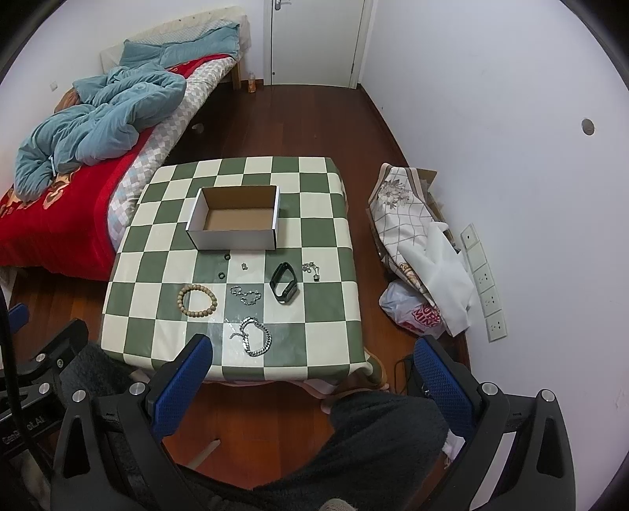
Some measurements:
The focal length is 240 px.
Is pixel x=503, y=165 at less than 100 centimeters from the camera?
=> Yep
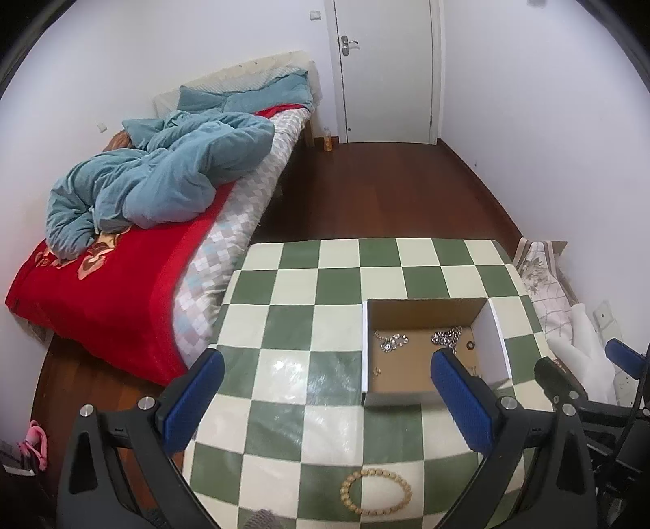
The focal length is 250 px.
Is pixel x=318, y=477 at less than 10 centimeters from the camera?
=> Nope
